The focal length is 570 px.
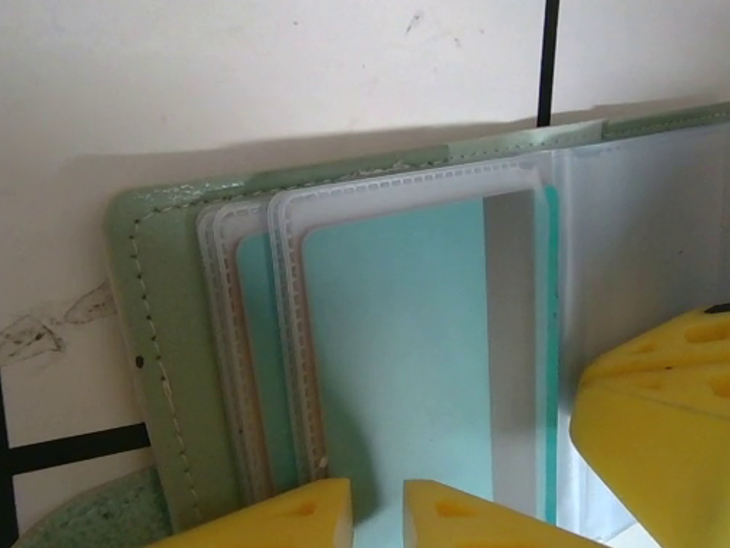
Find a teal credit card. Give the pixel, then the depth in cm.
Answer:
[386, 339], 9.6 cm

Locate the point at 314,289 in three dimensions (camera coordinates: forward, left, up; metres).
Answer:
(0.088, 0.008, -0.002)

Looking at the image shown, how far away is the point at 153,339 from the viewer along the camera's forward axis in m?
0.079

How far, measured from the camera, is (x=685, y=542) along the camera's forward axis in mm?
95

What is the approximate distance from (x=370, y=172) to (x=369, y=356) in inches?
1.18

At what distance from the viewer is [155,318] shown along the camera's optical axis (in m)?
0.079

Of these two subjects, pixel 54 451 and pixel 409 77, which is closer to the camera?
pixel 54 451

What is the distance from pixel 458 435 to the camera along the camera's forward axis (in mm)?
108

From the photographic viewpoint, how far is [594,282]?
0.121 metres

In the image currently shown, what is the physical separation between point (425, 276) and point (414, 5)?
0.150 ft

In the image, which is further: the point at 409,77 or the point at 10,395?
the point at 409,77

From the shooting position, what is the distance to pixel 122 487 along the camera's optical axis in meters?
0.082

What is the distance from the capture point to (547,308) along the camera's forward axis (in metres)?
0.113

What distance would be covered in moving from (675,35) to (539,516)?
0.116 meters

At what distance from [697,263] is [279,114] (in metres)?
0.112

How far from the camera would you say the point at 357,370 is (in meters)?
0.094

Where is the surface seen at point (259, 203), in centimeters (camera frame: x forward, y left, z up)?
(8.2, 1.5, 1.0)
